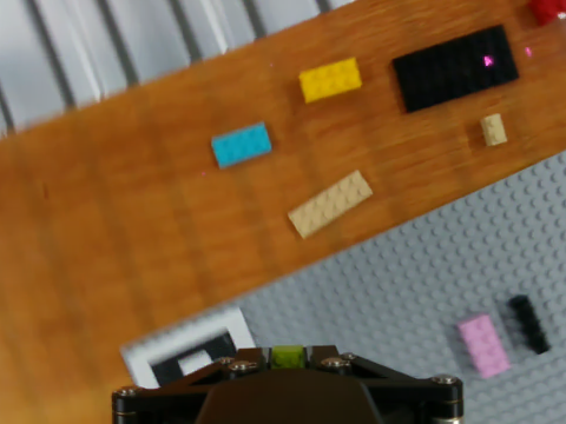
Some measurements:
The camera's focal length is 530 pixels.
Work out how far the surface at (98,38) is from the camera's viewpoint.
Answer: Roughly 31.9 cm
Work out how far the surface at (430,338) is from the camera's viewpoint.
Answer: Roughly 30.5 cm
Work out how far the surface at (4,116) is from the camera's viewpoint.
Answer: Roughly 32.3 cm
